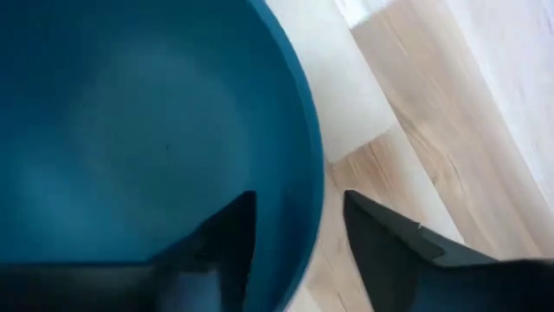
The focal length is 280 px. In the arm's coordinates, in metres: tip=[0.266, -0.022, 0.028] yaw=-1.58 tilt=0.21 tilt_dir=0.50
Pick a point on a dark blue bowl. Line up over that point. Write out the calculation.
Dark blue bowl: pixel (158, 120)
Where the gripper would land: (302, 203)
Error right in the image ≈ -0.070 m
Error up in the image ≈ 0.030 m
Image right, in the arm's axes = (cos(yaw), sin(yaw)) = (cos(-1.58), sin(-1.58)) = (-0.009, -1.000)
Image up, in the arm's axes = (-sin(yaw), cos(yaw)) = (1.000, -0.009)
Move = error right × image right + error up × image up = -0.070 × (-0.009, -1.000) + 0.030 × (1.000, -0.009) = (0.031, 0.070) m
New position = tip + move = (0.266, -0.022) + (0.031, 0.070) = (0.297, 0.048) m
Length of the move = √(0.031² + 0.070²) = 0.077 m
Lined up already (within 0.02 m)? 0.077 ≥ 0.02, so no
